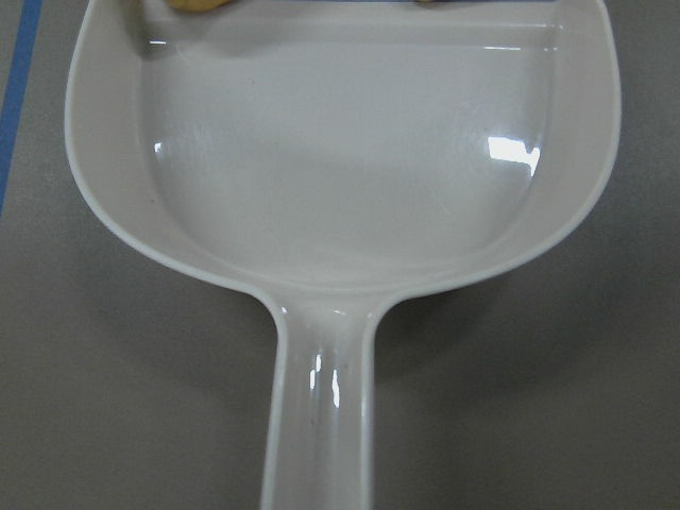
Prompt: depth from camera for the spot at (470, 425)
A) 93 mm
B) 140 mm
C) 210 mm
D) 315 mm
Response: C)

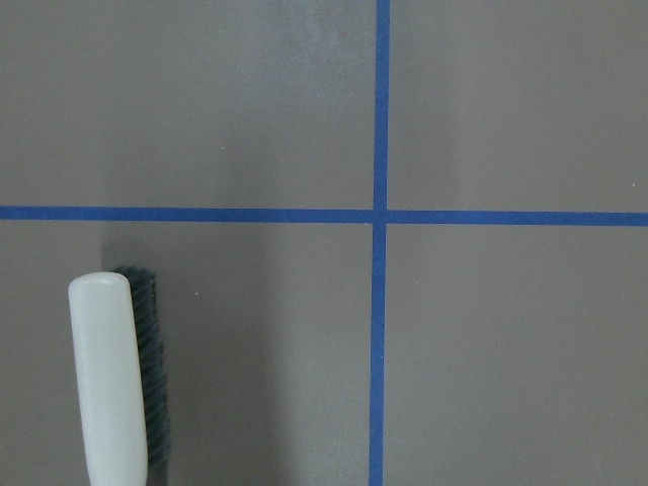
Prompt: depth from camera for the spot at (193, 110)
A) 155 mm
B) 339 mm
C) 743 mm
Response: B)

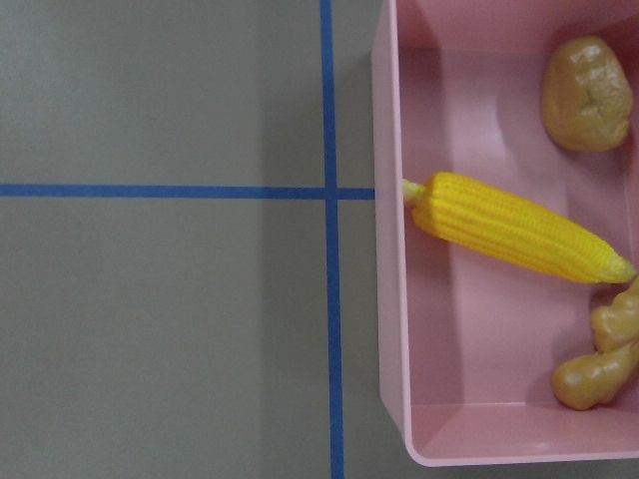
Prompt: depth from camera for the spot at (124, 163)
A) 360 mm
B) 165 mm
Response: A)

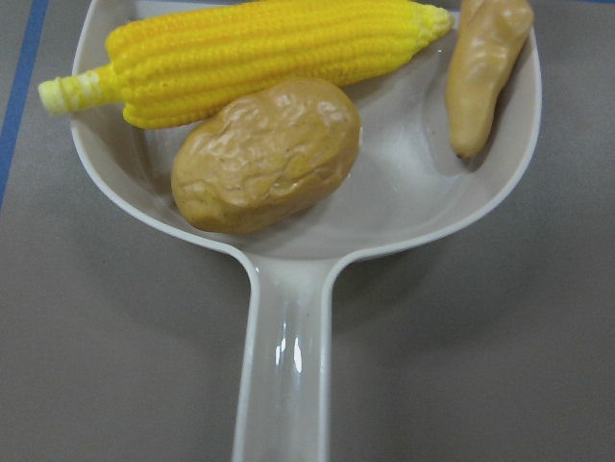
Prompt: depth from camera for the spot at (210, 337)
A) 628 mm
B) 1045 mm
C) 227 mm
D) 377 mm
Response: C)

